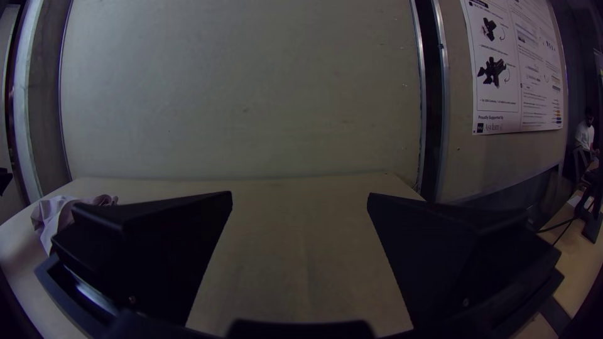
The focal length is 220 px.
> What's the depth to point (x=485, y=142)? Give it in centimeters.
55.6
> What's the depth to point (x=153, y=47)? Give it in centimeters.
50.9
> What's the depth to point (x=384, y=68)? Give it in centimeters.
53.0
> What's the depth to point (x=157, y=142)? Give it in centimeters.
56.4
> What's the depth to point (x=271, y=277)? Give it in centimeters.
22.6
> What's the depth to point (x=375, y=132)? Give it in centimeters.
56.1
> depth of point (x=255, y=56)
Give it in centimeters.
52.3
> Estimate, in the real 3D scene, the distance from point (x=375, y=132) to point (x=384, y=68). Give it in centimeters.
17.7
